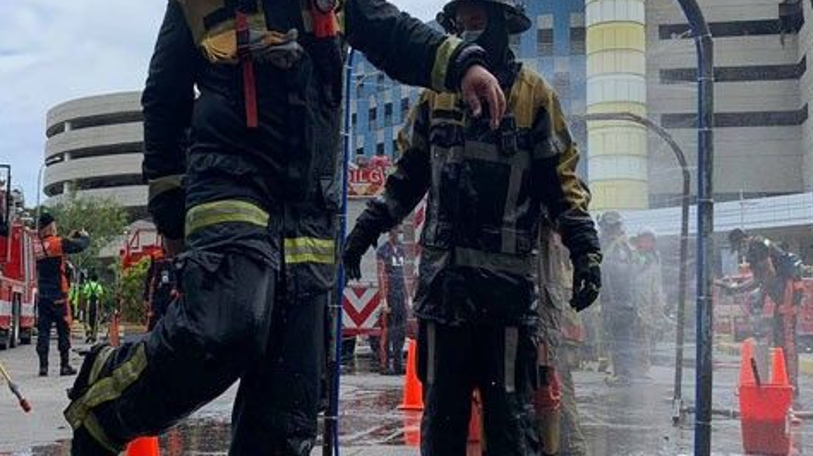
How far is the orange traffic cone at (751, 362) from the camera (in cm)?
708.4
